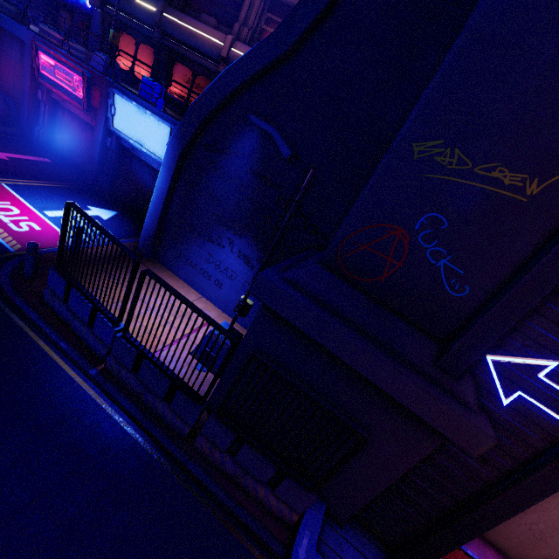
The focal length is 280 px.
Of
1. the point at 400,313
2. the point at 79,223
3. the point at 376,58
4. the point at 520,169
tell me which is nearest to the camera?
the point at 520,169

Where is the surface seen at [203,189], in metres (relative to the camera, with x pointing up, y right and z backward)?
(3.01, -2.52, -9.32)

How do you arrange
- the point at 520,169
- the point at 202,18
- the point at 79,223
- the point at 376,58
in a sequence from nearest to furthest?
the point at 520,169 < the point at 79,223 < the point at 376,58 < the point at 202,18

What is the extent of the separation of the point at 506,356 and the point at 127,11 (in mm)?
24865

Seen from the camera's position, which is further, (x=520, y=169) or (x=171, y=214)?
(x=171, y=214)

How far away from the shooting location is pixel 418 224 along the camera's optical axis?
4.45m

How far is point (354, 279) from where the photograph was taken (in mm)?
5059

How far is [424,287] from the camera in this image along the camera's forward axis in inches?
182

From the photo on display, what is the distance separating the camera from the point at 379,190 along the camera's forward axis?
4.56m

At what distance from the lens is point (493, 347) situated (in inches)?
166

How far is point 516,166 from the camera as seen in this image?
12.5ft

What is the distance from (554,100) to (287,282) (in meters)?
4.33

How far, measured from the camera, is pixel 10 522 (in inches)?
160

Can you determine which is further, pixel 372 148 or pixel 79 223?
pixel 372 148

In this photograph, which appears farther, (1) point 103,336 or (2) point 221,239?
(2) point 221,239

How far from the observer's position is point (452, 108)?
3.95 metres

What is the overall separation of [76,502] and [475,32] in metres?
9.09

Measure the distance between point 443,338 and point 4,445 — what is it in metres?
7.60

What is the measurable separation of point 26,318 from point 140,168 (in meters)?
9.15

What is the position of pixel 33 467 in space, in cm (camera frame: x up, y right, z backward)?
(-313, -409, -465)

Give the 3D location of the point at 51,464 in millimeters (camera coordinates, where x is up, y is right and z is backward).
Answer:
(-3168, -3902, -4793)

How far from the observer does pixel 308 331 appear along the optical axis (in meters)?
4.86

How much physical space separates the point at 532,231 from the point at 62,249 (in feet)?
29.9
